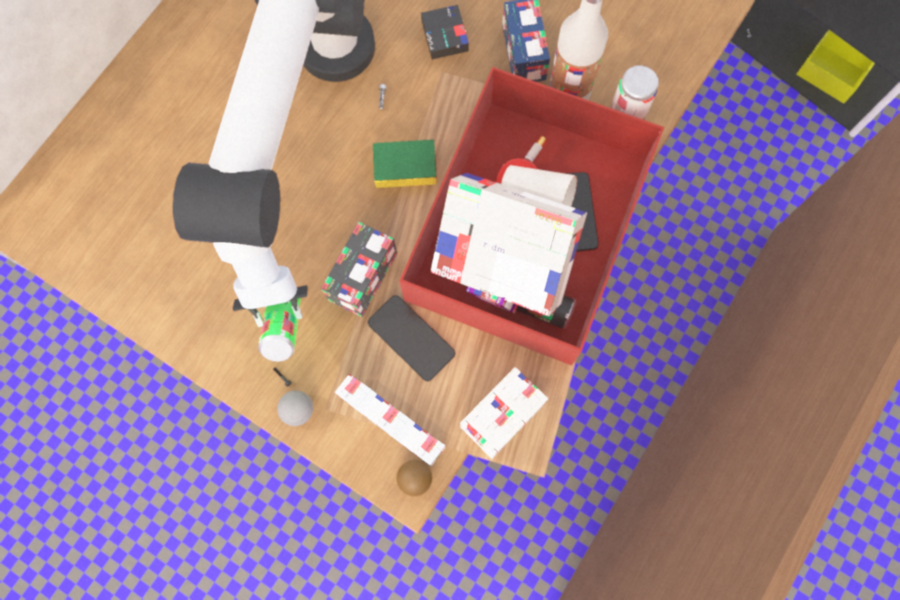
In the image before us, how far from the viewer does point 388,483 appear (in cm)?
132.4

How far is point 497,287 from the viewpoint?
126.0 centimetres

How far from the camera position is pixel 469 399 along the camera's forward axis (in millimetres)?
1355

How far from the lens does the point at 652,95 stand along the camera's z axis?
133.6cm

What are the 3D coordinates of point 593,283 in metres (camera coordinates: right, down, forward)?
(0.244, -0.028, 1.399)

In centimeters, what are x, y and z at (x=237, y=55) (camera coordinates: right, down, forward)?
(-39.2, -45.1, 152.5)

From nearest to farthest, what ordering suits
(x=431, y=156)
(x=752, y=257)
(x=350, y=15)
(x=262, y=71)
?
1. (x=262, y=71)
2. (x=350, y=15)
3. (x=431, y=156)
4. (x=752, y=257)

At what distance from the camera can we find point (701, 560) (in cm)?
110.3

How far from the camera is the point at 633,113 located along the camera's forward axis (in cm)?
138.0

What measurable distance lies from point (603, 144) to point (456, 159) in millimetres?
290

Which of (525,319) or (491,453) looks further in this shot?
(525,319)

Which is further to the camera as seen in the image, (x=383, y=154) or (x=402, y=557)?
(x=402, y=557)

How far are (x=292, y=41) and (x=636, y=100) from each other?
1.827ft

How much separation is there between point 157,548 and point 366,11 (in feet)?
4.53

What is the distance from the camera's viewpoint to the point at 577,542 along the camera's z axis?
2034 millimetres

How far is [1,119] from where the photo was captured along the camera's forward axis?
1368mm

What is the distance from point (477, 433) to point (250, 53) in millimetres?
645
